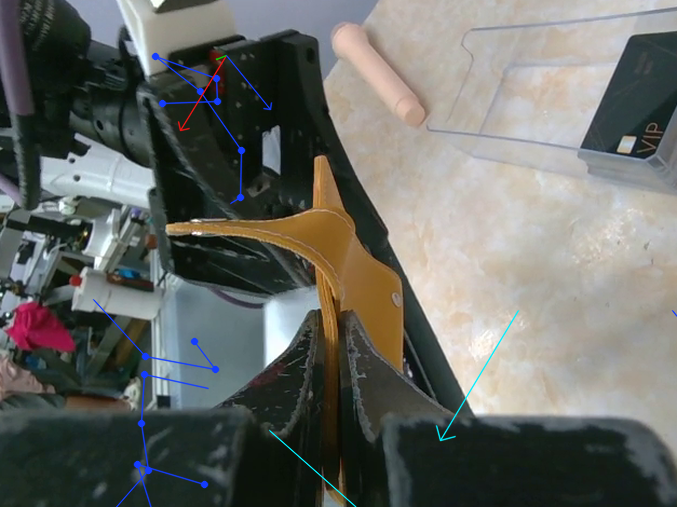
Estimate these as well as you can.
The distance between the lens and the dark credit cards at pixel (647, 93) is 28.8 cm.
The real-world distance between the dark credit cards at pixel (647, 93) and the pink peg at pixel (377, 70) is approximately 33.1 cm.
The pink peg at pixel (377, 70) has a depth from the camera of 55.9 cm.
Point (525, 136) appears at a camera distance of 40.3 cm.
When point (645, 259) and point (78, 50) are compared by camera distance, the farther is point (645, 259).
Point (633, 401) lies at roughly 28.7 cm from the camera.
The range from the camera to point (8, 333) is 260.3 cm.
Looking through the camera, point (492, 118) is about 43.8 cm away.
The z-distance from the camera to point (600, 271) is 32.4 cm.
